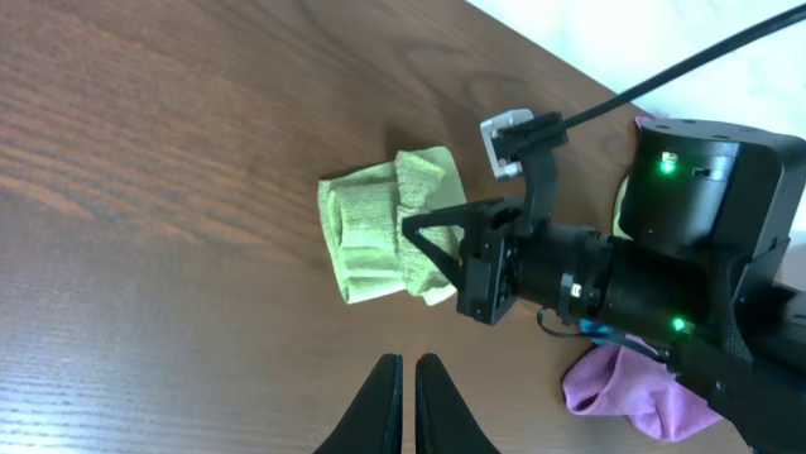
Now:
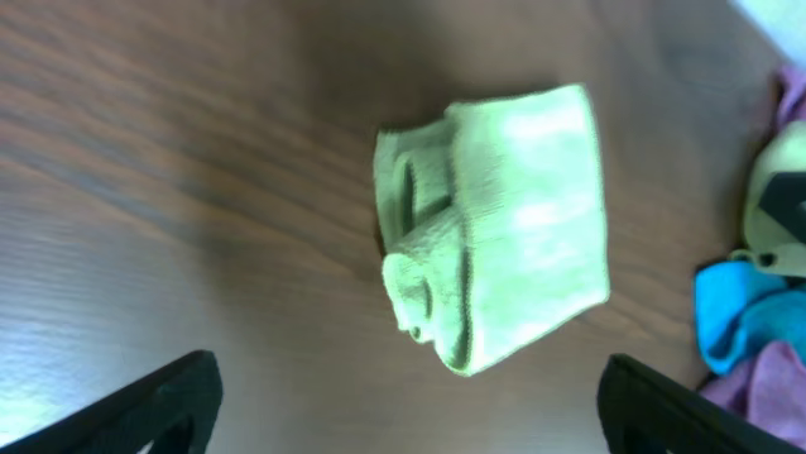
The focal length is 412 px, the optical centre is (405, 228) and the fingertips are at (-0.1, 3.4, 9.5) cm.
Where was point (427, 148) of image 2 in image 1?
[349, 187]
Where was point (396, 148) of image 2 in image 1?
[328, 188]
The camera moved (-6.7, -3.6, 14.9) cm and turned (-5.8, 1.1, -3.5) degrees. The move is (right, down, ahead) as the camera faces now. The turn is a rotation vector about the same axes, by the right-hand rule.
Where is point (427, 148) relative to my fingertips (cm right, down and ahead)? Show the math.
Match in image 1: (349, 187)
Lens distortion: small
With the camera's turn undone = (349, 187) rotated by (5.8, -1.1, 3.5) degrees = (344, 140)
Parallax in x = 344 − 427 = -83 px
Pixels from centre = 344 − 405 = -61 px
Depth = (focal length × move right − pixels from centre × move ahead) ÷ parallax = (412 × (-6.7) − (-61) × 14.9) ÷ (-83) = (-2760.4 − (-908.9)) ÷ (-83) = -1851.5 ÷ (-83) = 22.3 cm
Right of the camera = (x − centre x) × depth ÷ focal length = (427 − 405) × 22.3 ÷ 412 = 1.2 cm
Down from the camera = (y − centre y) × depth ÷ focal length = (148 − 228) × 22.3 ÷ 412 = -4.3 cm
Offset = (right, down, depth) − fingertips = (1.2, -4.3, 22.3) − (-0.1, 3.4, 9.5) = (1.3, -7.7, 12.8) cm
Between the fingers? no
